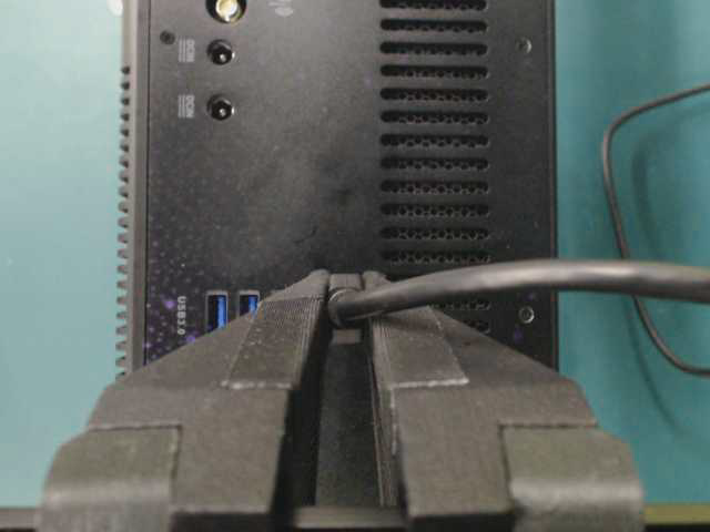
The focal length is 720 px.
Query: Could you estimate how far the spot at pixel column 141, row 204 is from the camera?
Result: Around 0.187 m.
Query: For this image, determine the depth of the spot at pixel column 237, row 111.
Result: Around 0.189 m.
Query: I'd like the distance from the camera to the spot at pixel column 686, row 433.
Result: Around 0.392 m.
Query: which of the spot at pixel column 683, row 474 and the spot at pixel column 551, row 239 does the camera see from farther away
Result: The spot at pixel column 683, row 474.
